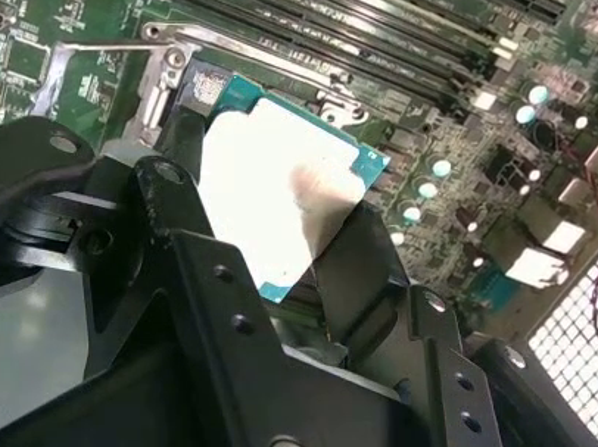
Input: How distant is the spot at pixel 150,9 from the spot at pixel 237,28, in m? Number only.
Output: 0.036
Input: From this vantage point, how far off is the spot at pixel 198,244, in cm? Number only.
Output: 8.9
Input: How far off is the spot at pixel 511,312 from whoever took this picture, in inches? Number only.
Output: 12.1
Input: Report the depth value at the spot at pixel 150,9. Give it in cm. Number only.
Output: 22.7
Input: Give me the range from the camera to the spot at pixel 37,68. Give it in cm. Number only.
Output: 23.2
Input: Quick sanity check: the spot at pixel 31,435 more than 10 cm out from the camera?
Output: No
